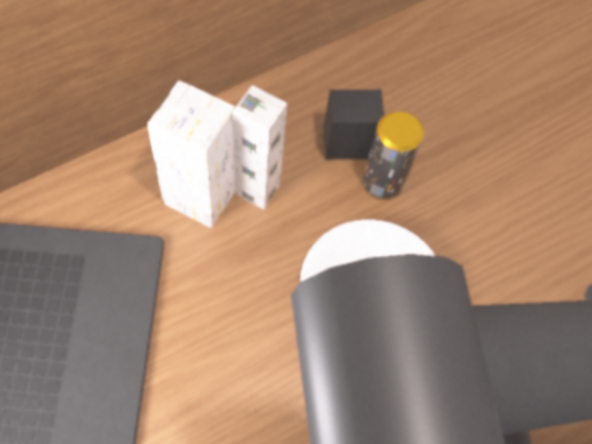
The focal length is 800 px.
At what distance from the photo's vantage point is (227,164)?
3.058ft

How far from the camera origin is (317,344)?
43.6 centimetres

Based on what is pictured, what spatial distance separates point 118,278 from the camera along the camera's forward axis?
3.134ft

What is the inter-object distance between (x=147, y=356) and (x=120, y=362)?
3.2cm

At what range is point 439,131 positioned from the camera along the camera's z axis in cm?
108.2

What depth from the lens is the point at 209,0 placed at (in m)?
1.461

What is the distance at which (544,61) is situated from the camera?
1139 mm

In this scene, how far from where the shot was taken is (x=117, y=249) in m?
0.970

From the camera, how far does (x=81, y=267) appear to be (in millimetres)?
957

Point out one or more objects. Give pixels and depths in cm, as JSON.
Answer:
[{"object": "box", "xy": [258, 146], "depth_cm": 88.3}, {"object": "can", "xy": [392, 155], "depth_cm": 92.7}]

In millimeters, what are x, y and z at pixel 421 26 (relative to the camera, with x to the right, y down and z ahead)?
(179, -279, 1153)

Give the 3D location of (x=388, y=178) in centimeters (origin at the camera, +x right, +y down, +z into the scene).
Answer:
(11.1, -5.3, 97.6)

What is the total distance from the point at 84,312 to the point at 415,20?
62.0 cm
